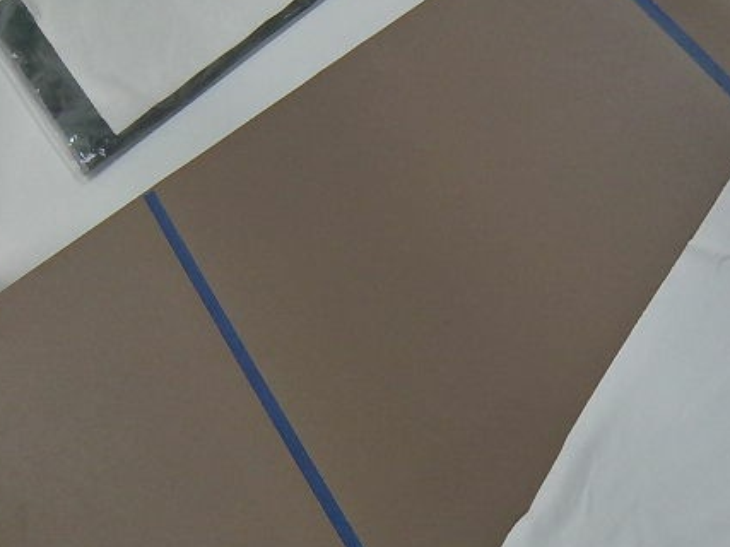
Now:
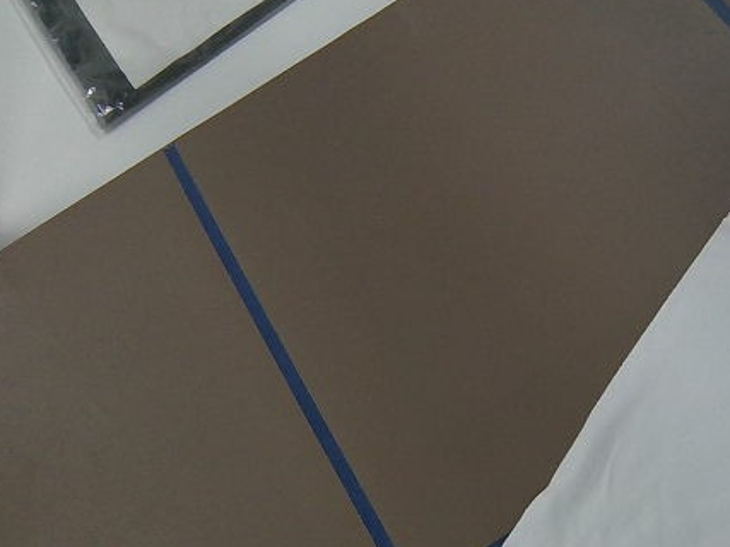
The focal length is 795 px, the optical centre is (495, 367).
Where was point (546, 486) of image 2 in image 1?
[526, 511]
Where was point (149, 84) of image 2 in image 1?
[130, 130]
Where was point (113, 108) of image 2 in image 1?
[95, 155]
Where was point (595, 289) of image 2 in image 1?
[568, 315]
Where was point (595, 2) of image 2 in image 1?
[557, 35]
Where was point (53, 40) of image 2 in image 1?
[35, 90]
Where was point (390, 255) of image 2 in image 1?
[367, 290]
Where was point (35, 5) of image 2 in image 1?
[16, 57]
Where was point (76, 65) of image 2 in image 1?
[57, 114]
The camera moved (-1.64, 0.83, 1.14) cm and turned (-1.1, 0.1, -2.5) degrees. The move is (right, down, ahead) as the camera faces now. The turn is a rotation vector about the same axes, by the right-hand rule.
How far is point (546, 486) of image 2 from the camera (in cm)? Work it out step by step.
Same point in image 1: (526, 511)
Lens distortion: small
Without the rotation = (526, 511) rotated by (1.1, -0.1, 2.5) degrees = (519, 496)
Parallax in x = 519 − 546 = -27 px
Pixels from centre = 519 − 495 = 24 px
Depth = (focal length × move right − pixels from centre × move ahead) / parallax = (795 × (-1.64) − 24 × 1.14) / (-27) = (-1303.8 − 27.36) / (-27) = -1331.16 / (-27) = 49.3 cm
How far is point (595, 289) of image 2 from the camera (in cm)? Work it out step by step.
Same point in image 1: (568, 315)
Lens distortion: small
Without the rotation = (568, 315) rotated by (1.1, -0.1, 2.5) degrees = (569, 303)
Parallax in x = 569 − 595 = -26 px
Pixels from centre = 569 − 495 = 74 px
Depth = (focal length × move right − pixels from centre × move ahead) / parallax = (795 × (-1.64) − 74 × 1.14) / (-26) = (-1303.8 − 84.36) / (-26) = -1388.16 / (-26) = 53.4 cm
